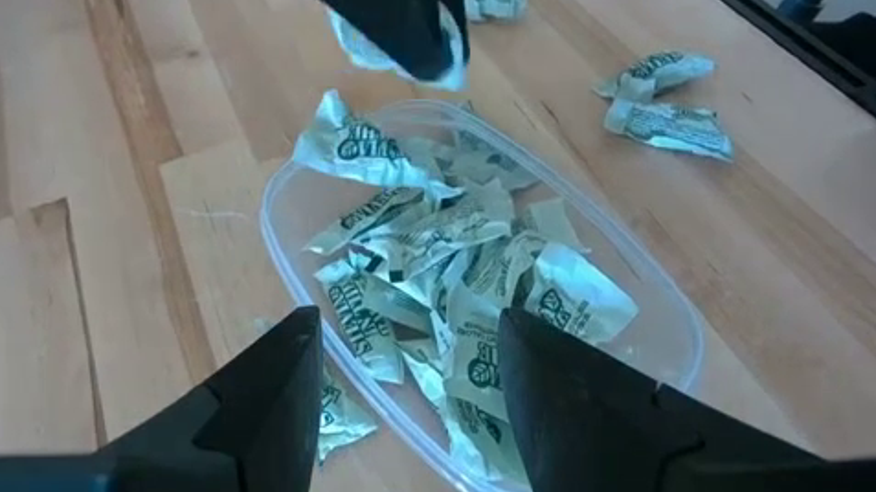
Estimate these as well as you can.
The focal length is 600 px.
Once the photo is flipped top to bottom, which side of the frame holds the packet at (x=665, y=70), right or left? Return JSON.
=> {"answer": "right"}
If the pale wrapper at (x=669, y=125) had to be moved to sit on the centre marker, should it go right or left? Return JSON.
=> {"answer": "left"}
